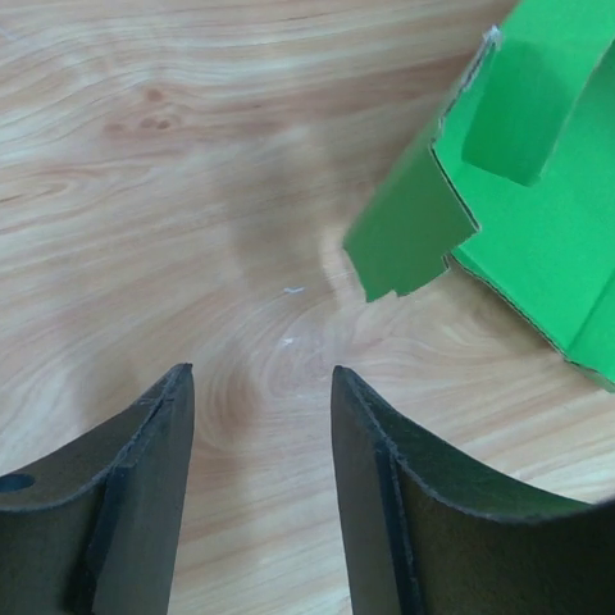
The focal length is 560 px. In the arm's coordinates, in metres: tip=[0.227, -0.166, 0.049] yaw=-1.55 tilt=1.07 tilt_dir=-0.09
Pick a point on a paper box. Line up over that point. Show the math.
Paper box: at (574, 231)
Where the gripper would land: (236, 384)
Offset right in the picture ≈ 0.139 m
Offset up in the picture ≈ 0.065 m
Picture right, in the arm's axes = (cos(yaw), sin(yaw)) = (cos(-1.55), sin(-1.55)) = (0.021, -1.000)
Picture up, in the arm's axes = (-sin(yaw), cos(yaw)) = (1.000, 0.021)
Move = offset right × picture right + offset up × picture up = 0.139 × (0.021, -1.000) + 0.065 × (1.000, 0.021) = (0.068, -0.138) m
New position = tip + move = (0.227, -0.166) + (0.068, -0.138) = (0.295, -0.304) m
Distance to move = √(0.068² + (-0.138)²) = 0.154 m
Lined up to begin with (within 0.02 m)? 0.154 ≥ 0.02, so no
